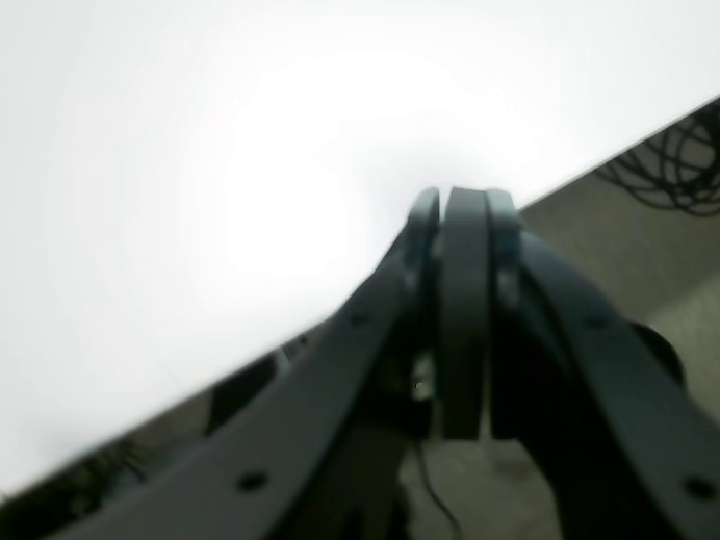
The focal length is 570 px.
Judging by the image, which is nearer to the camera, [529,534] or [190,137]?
[190,137]

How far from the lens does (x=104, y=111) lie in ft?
0.547

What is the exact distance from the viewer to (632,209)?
0.842 metres

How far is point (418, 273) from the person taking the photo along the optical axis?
0.304 feet

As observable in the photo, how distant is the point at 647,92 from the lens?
0.148 meters

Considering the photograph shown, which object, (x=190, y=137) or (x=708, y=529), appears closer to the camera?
(x=708, y=529)

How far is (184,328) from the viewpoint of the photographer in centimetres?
16.5

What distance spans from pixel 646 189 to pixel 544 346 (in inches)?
34.73

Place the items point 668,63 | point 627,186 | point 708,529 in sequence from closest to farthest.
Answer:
point 708,529 → point 668,63 → point 627,186

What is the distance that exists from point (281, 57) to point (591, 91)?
8.5 centimetres

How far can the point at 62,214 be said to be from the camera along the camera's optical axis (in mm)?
168

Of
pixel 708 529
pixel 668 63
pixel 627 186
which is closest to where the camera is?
pixel 708 529

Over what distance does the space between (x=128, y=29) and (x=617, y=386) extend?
6.13 inches

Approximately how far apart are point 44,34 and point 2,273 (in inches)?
2.49

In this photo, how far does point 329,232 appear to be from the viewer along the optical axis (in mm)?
160

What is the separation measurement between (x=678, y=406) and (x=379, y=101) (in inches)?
4.69

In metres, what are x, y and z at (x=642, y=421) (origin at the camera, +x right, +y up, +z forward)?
(0.032, -0.017, 0.060)

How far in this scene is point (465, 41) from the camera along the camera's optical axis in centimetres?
15.5

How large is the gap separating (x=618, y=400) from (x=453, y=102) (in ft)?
0.363

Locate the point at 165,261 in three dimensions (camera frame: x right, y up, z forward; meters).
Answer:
(-0.050, 0.002, 0.165)

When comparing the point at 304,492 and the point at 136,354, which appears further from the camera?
the point at 136,354

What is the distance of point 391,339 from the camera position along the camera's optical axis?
0.084 metres

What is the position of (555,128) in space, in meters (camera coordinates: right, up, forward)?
(0.054, 0.039, 0.152)
